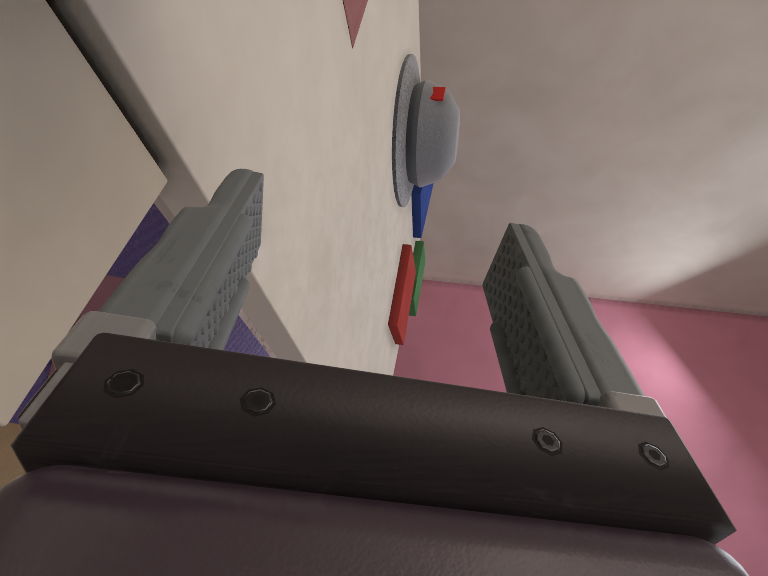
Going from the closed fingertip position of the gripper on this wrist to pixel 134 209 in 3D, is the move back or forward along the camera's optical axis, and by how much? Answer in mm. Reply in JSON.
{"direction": "forward", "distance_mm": 101}

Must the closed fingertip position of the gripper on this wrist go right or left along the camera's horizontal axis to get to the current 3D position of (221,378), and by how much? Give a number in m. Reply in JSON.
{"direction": "left", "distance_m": 0.023}

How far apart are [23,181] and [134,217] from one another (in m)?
0.065

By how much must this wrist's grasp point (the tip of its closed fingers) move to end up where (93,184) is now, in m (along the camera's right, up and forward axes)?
(-0.150, 0.034, 0.072)

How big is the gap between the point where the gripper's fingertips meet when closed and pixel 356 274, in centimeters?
57.3

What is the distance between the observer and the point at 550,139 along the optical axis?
2005 millimetres

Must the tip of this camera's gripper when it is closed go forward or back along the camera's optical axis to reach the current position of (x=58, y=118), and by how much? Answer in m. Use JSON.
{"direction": "forward", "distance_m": 0.050}

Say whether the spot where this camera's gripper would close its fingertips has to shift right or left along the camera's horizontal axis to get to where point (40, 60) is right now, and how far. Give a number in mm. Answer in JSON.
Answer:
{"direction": "left", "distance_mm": 151}

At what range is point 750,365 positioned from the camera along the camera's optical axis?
8.495 ft

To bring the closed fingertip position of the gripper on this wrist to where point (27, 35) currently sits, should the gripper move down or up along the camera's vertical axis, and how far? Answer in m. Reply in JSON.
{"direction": "up", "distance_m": 0.089}

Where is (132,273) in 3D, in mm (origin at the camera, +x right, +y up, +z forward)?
(-52, 3, 89)

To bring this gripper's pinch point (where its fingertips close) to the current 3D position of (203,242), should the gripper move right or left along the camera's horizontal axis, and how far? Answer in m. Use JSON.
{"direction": "left", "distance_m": 0.042}

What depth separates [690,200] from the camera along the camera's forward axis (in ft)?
6.995

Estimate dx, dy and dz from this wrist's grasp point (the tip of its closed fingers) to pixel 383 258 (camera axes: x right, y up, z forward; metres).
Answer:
(-0.001, 0.044, 0.777)

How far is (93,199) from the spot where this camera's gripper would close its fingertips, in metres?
0.170

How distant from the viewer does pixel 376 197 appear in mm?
803

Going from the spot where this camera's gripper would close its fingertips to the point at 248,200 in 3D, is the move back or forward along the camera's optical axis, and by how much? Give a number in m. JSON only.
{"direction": "back", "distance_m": 0.029}

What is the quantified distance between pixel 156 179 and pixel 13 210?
0.089 metres

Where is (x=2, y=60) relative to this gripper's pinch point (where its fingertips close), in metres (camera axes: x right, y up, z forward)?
(-0.155, 0.074, 0.024)

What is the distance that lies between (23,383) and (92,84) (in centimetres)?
14.9
